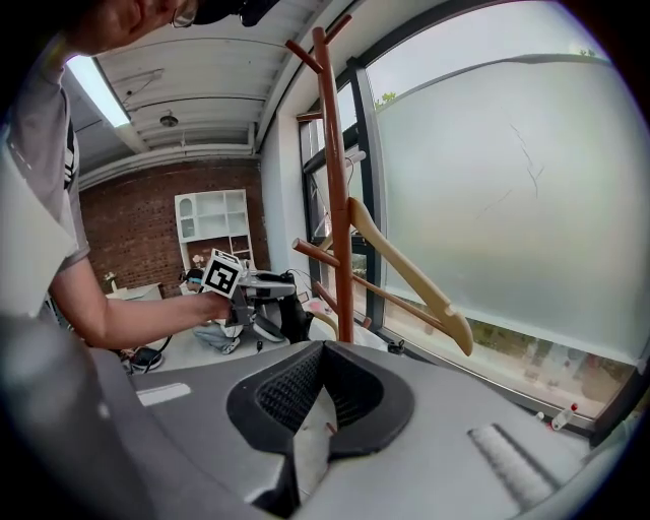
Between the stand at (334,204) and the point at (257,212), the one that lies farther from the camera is the point at (257,212).
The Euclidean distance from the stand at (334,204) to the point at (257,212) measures 2.55 metres.
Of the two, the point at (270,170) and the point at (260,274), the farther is the point at (270,170).
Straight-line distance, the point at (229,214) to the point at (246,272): 2.21 metres.
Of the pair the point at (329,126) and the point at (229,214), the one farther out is the point at (229,214).
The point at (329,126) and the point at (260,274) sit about 0.34 metres from each other.
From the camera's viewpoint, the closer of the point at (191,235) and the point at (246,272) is the point at (246,272).
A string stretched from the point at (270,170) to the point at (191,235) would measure 1.42 metres.
